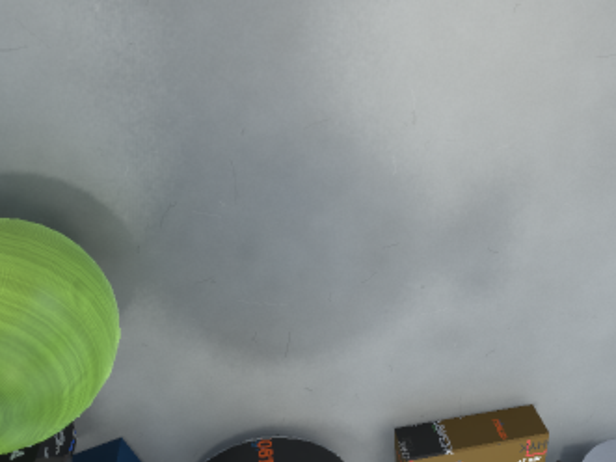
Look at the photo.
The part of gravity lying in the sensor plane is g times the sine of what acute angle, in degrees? About 30 deg
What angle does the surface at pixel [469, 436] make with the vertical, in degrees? About 1 deg
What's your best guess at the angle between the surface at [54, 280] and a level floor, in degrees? About 75 deg
